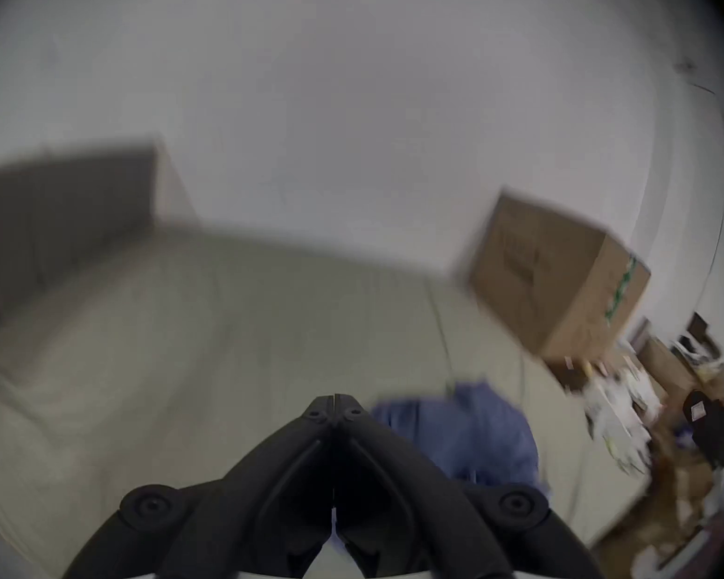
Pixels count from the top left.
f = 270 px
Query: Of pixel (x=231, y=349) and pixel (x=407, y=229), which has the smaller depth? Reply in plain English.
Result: When pixel (x=231, y=349) and pixel (x=407, y=229) are compared by distance to the camera, the closer is pixel (x=231, y=349).
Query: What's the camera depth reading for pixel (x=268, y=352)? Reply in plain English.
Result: The distance between the lens and pixel (x=268, y=352) is 452 mm.
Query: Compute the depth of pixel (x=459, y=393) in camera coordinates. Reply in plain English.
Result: Pixel (x=459, y=393) is at a depth of 480 mm.
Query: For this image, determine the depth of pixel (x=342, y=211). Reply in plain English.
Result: From the lens, pixel (x=342, y=211) is about 1053 mm away.
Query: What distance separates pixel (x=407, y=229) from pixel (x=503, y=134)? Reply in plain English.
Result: The actual distance between pixel (x=407, y=229) and pixel (x=503, y=134) is close to 621 mm.
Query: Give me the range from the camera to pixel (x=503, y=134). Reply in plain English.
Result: Pixel (x=503, y=134) sits 937 mm from the camera.
